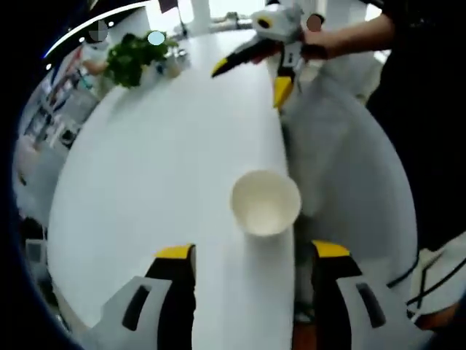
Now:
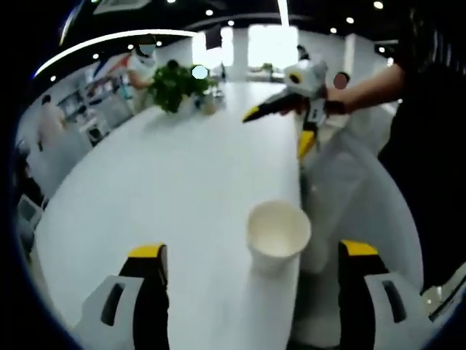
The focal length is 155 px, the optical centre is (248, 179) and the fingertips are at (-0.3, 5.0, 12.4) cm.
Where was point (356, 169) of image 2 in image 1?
[340, 116]
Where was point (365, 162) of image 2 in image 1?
[350, 109]
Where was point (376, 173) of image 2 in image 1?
[363, 122]
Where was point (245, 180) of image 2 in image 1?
[224, 141]
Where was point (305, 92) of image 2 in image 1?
[278, 37]
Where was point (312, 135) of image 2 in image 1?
[289, 81]
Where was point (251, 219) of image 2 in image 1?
[235, 197]
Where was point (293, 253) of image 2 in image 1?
[285, 227]
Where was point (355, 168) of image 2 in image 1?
[339, 115]
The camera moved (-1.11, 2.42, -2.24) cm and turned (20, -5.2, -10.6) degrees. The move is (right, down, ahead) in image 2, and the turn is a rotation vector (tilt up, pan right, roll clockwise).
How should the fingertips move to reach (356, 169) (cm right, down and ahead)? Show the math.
In image 1: (340, 116)
Lens distortion: too large to triangulate
Depth by eye ≈ 23.8 cm
Right of the camera ≈ 20.1 cm
Down from the camera ≈ -1.8 cm
From the fingertips = (right, down, depth) − fingertips = (20.1, -1.8, 23.8) − (-0.3, 5.0, 12.4) = (20.4, -6.8, 11.4) cm
Between the fingers? no
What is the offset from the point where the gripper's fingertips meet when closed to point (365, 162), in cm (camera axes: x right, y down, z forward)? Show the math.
In image 1: (350, 109)
Lens distortion: too large to triangulate
Depth by eye ≈ 22.2 cm
Right of the camera ≈ 21.1 cm
Down from the camera ≈ -2.9 cm
From the fingertips = (right, down, depth) − fingertips = (21.1, -2.9, 22.2) − (-0.3, 5.0, 12.4) = (21.4, -7.9, 9.8) cm
Between the fingers? no
